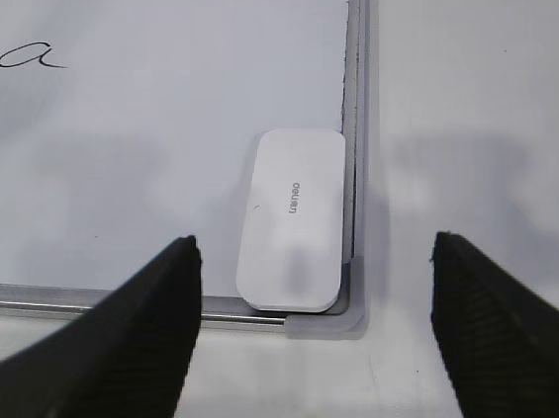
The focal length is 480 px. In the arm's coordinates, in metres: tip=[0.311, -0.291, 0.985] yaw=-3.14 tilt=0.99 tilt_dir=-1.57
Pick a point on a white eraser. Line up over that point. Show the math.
White eraser: pixel (292, 221)
Going straight down, the gripper lands at: (309, 382)
Error right in the image ≈ -0.011 m
Error up in the image ≈ 0.098 m
Image right, in the arm's axes = (cos(yaw), sin(yaw)) = (cos(-3.14), sin(-3.14)) = (-1.000, -0.002)
Image up, in the arm's axes = (-sin(yaw), cos(yaw)) = (0.002, -1.000)
Move = error right × image right + error up × image up = -0.011 × (-1.000, -0.002) + 0.098 × (0.002, -1.000) = (0.011, -0.098) m
Goal = tip + move = (0.311, -0.291) + (0.011, -0.098) = (0.322, -0.389) m
Distance to move = √(0.011² + (-0.098)²) = 0.099 m
Lined up to begin with (within 0.02 m)? 0.099 ≥ 0.02, so no
